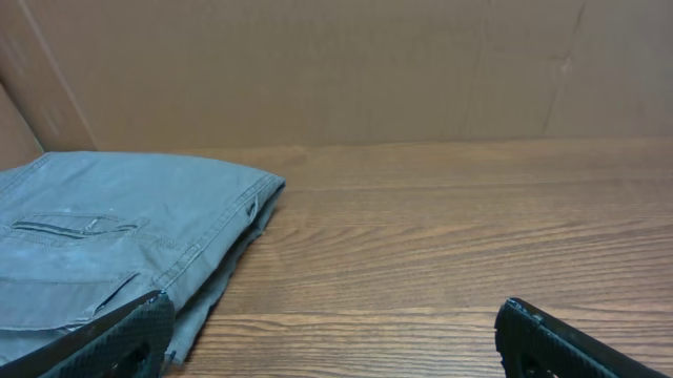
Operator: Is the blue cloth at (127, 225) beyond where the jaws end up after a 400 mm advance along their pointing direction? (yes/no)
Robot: No
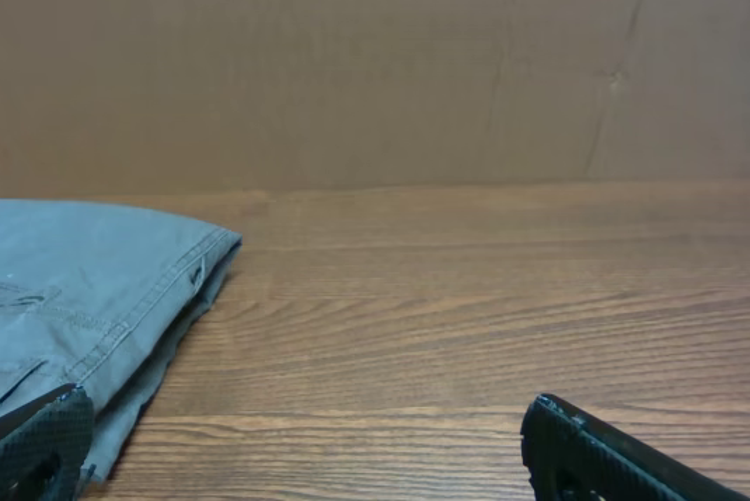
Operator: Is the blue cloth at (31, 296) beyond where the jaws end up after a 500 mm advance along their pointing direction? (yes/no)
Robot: No
